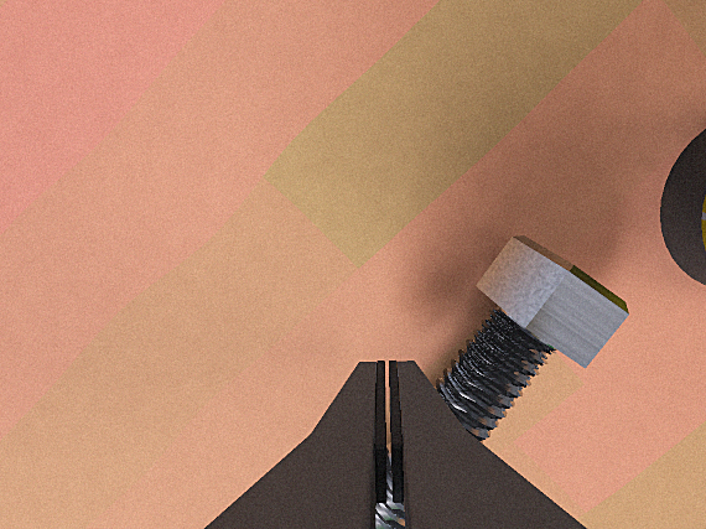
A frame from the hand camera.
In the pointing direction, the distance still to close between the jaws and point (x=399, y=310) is 20 mm.
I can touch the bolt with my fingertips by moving 31 mm right, 10 mm up and 2 mm back.
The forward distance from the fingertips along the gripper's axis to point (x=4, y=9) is 15 mm.
